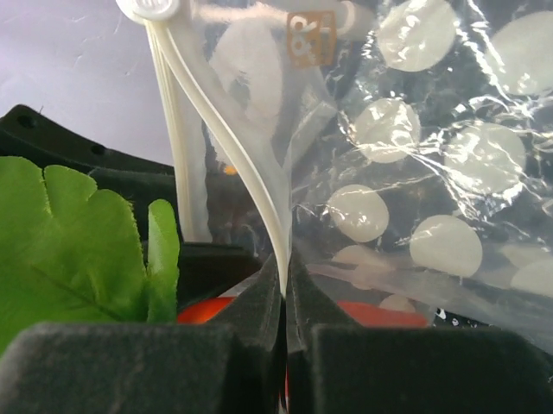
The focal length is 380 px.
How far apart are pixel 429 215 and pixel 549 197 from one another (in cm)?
9.4

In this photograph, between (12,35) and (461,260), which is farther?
(12,35)

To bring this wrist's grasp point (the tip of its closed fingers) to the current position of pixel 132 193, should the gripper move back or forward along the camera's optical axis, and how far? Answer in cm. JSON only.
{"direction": "forward", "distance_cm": 2.7}

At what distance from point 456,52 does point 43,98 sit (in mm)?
642

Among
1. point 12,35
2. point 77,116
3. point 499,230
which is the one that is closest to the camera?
point 499,230

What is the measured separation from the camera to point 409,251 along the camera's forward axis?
0.316 m

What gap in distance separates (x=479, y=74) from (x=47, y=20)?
0.638 meters

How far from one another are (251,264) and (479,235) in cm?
23.5

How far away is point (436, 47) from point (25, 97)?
63.6 cm

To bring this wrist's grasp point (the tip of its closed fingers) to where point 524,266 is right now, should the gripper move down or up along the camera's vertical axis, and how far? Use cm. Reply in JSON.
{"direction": "down", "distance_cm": 2.9}

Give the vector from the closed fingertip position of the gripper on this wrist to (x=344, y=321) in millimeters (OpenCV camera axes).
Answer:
(12, 5, -67)

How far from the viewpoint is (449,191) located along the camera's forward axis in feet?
1.037

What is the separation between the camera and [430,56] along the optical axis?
12.58 inches

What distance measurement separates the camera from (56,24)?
0.614 meters

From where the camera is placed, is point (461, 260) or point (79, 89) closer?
point (461, 260)

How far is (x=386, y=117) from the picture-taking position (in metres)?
0.325

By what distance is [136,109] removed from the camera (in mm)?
737

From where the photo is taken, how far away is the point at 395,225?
319 millimetres

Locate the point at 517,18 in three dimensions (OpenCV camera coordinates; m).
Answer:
(0.199, -0.156, 0.300)

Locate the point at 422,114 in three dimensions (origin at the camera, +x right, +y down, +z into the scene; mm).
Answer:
(128, -81, 324)

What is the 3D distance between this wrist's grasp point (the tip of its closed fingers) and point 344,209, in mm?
180

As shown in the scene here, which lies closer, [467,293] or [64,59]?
[467,293]

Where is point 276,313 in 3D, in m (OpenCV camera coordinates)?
(0.000, 0.026, 0.090)

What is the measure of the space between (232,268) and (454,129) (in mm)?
252

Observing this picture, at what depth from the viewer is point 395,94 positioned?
13.01 inches

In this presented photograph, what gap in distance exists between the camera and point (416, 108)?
1.066ft

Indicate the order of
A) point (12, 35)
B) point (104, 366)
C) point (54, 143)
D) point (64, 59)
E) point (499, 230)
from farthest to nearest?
point (64, 59)
point (12, 35)
point (499, 230)
point (54, 143)
point (104, 366)
